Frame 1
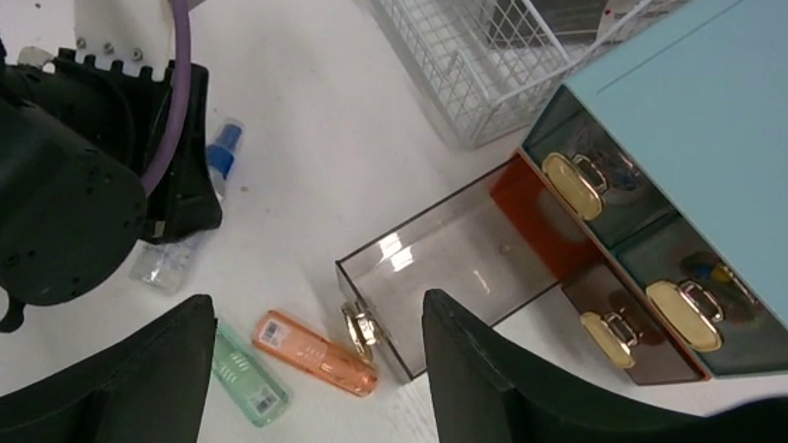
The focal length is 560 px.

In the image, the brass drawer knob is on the right.
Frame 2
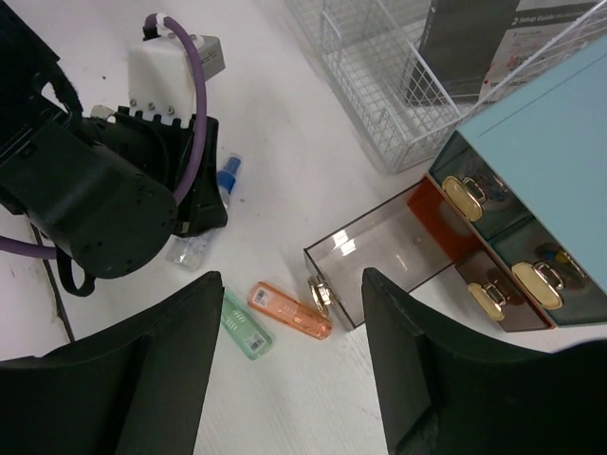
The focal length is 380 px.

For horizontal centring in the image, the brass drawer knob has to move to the left.
